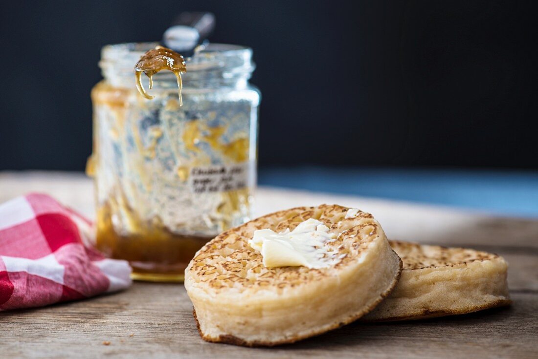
* **depth at the jar rim @ (192, 62):** 477 mm.
* **the white label on jar @ (220, 178) distance from viewpoint:** 485 mm.
* **spatial distance the glass jar @ (172, 157) to the browned crumpet top @ (248, 264):** 91 mm.
